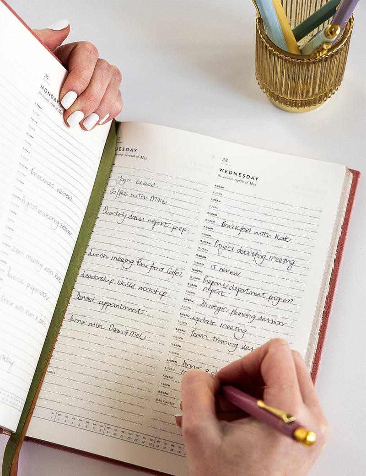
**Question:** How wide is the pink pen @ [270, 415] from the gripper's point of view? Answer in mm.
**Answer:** approximately 10 millimetres

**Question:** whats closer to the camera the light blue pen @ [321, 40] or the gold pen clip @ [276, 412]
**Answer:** the gold pen clip

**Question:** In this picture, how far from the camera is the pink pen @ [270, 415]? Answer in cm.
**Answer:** approximately 44.5 centimetres

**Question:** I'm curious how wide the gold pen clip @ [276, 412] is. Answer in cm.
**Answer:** approximately 0.4 centimetres

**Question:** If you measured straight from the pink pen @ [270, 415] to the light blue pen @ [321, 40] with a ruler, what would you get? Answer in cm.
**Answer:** approximately 27.9 centimetres

